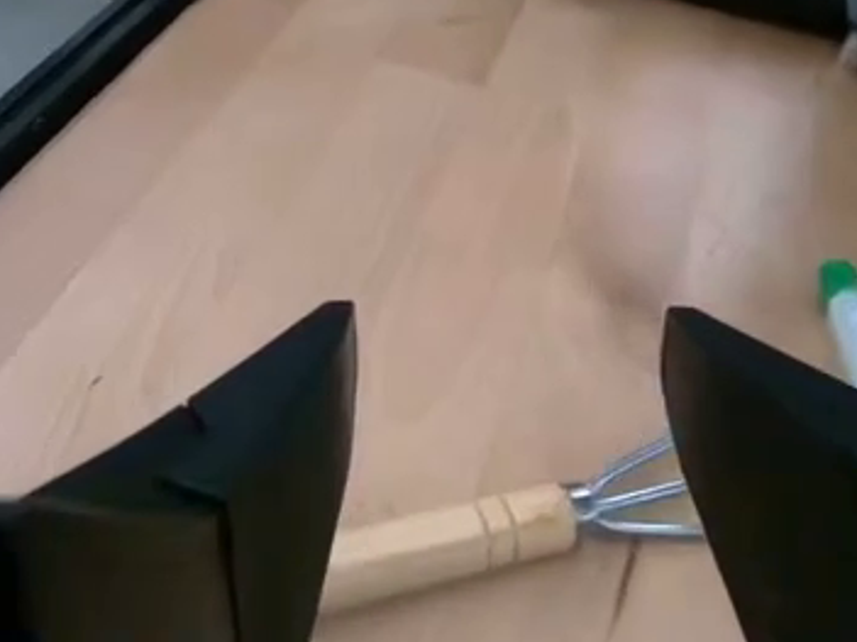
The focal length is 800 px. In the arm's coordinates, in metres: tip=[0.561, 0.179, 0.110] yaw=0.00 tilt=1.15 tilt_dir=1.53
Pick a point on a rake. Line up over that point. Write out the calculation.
Rake: at (484, 528)
Going straight down, the gripper lands at: (448, 625)
Error right in the picture ≈ 0.008 m
Error up in the picture ≈ 0.019 m
Picture right, in the arm's axes = (cos(yaw), sin(yaw)) = (cos(0.00), sin(0.00)) = (1.000, 0.000)
Picture up, in the arm's axes = (-sin(yaw), cos(yaw)) = (0.000, 1.000)
Move = error right × picture right + error up × picture up = 0.008 × (1.000, 0.000) + 0.019 × (0.000, 1.000) = (0.008, 0.019) m
Target = tip + move = (0.561, 0.179) + (0.008, 0.019) = (0.569, 0.198) m
Length of the move = √(0.008² + 0.019²) = 0.021 m
Lined up already (within 0.02 m)? 0.021 ≥ 0.02, so no
